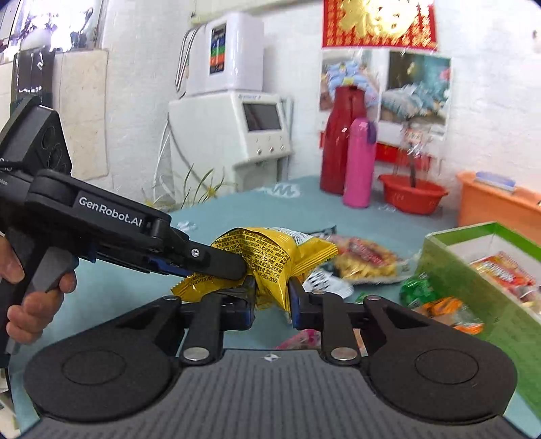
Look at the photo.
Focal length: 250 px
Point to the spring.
Not visible
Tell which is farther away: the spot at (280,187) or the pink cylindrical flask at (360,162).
The spot at (280,187)
